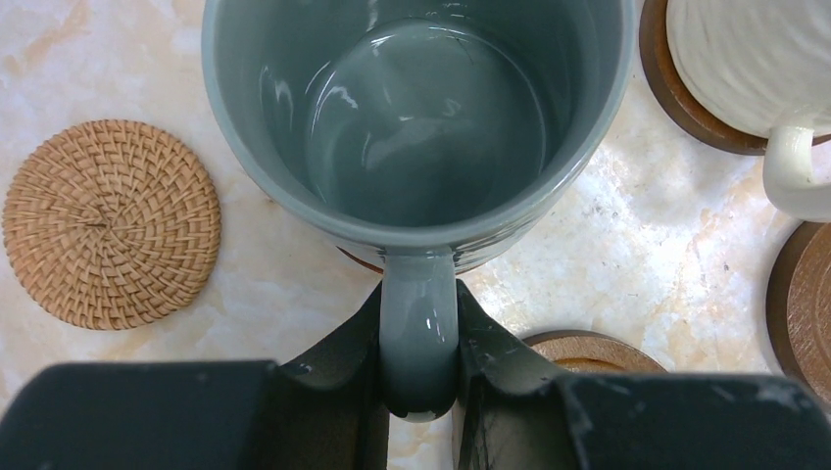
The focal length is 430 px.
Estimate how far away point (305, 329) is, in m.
0.196
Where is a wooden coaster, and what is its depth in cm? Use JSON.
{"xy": [798, 305], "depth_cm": 18.3}
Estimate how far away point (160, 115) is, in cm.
19.8
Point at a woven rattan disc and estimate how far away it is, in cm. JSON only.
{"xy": [111, 211], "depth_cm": 19.1}
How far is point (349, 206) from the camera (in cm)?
16.5
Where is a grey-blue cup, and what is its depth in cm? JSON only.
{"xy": [414, 113], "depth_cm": 17.1}
